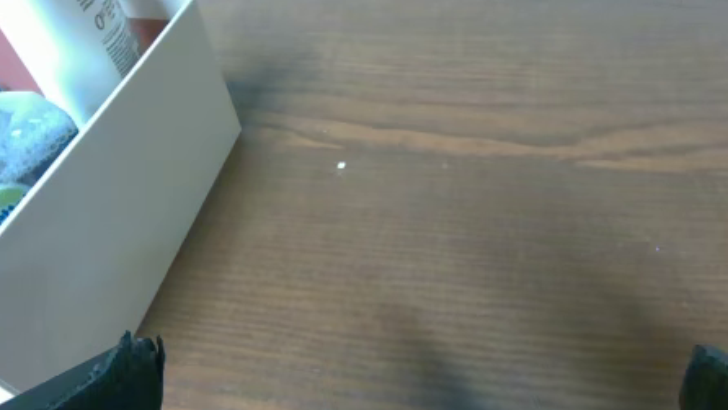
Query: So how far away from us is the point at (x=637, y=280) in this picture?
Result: 24.3 cm
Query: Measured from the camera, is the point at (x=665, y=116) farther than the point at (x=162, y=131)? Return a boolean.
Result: true
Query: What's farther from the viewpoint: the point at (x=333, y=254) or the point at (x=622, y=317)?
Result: the point at (x=333, y=254)
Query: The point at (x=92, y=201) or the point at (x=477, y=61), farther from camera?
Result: the point at (x=477, y=61)
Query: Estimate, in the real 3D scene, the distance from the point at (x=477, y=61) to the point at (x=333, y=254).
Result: 18.8 cm
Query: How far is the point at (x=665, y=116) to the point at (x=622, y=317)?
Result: 15.4 cm
